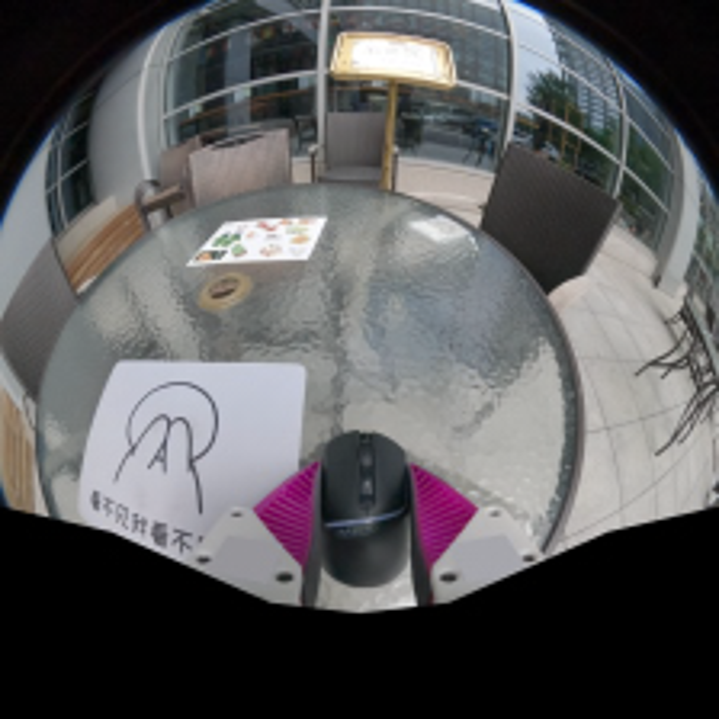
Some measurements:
### Looking at this photo, what's the depth of pixel (502,534)? Answer in mm.
76 mm

### What's the 3D distance pixel (181,528) to pixel (422,508)? Answer in mm.
191 mm

### Could you estimate how far pixel (534,386) is from the camera? Answer in mm.
250 mm

### Pixel (181,528) — depth? Answer in mm.
156 mm

